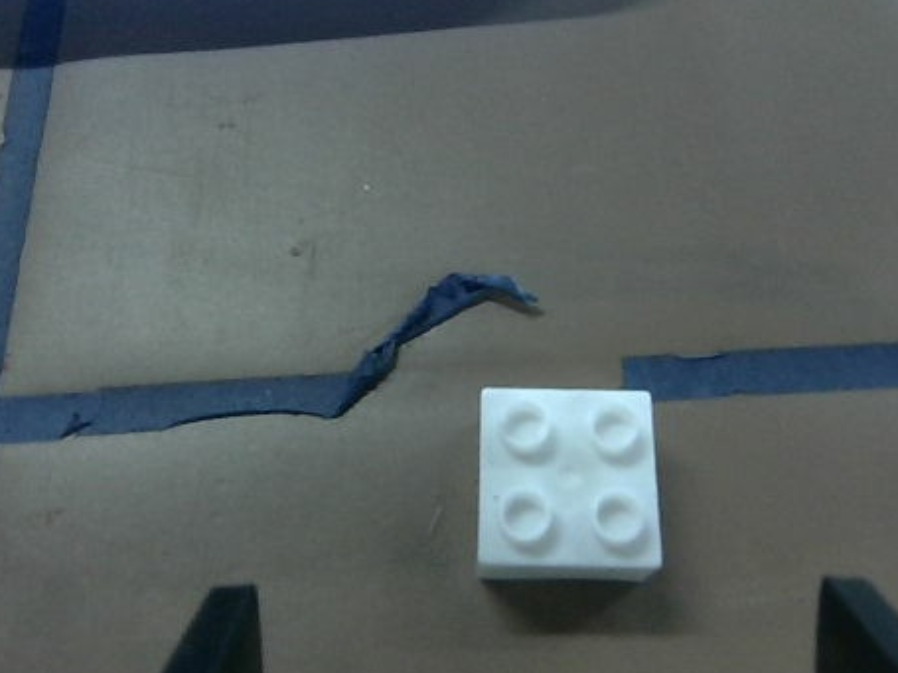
estimated depth of the block: 162mm.
the block width, estimated: 31mm.
